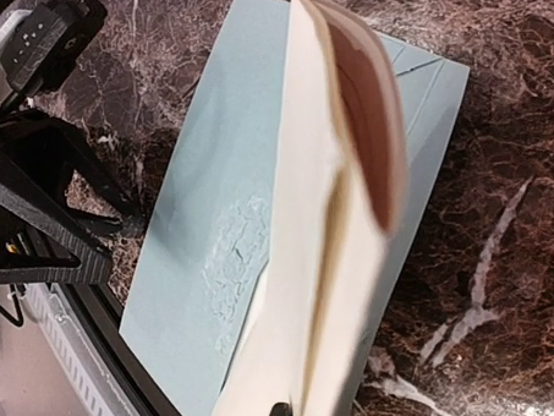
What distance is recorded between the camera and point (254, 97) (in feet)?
0.597

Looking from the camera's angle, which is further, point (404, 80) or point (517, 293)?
point (404, 80)

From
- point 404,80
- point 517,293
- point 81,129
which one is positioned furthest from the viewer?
point 81,129

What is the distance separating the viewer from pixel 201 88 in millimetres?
205

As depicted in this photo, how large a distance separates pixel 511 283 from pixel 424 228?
0.115ft

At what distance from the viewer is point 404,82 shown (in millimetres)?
138

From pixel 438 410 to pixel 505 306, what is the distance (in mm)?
46

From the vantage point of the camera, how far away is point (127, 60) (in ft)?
0.829

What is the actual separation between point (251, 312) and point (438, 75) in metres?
0.125

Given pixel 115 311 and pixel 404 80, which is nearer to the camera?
pixel 404 80

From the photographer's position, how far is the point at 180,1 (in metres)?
0.219

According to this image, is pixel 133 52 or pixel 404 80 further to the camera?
pixel 133 52

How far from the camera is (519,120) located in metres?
0.116

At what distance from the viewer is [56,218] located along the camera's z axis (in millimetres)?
169

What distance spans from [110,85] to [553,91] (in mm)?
260

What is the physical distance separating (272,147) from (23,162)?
0.446 feet

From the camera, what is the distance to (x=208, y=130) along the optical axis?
201 millimetres

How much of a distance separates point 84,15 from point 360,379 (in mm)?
191

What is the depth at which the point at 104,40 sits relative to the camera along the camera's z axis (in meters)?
0.276

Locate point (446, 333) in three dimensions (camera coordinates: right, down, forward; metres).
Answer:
(0.058, 0.043, 0.131)

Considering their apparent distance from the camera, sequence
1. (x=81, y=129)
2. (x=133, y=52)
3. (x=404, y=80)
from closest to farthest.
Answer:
1. (x=404, y=80)
2. (x=133, y=52)
3. (x=81, y=129)

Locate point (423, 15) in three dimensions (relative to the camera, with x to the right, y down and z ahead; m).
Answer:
(0.052, -0.069, 0.134)

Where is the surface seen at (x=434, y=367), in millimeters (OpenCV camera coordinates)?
(55, 56, 133)
